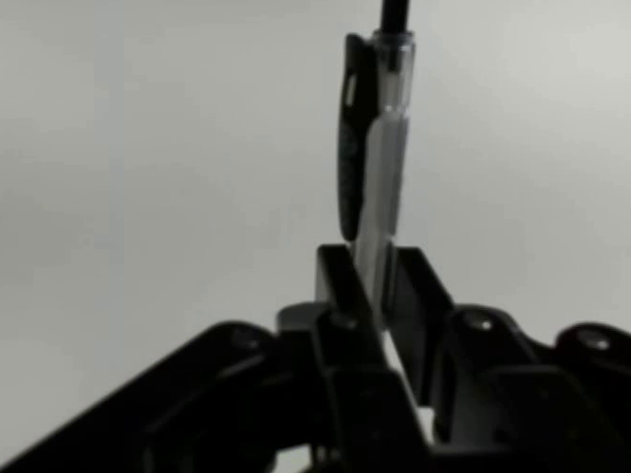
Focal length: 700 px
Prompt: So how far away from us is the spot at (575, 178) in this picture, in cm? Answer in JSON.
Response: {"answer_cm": 42.4}

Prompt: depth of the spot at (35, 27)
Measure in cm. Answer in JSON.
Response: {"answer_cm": 36.7}

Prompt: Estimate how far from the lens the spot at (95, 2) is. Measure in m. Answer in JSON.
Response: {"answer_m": 0.377}

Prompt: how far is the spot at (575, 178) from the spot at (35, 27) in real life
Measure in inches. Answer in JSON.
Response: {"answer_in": 12.6}

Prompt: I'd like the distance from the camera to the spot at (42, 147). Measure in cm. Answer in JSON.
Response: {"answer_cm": 35.9}

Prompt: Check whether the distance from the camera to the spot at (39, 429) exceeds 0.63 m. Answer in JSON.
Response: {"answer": false}

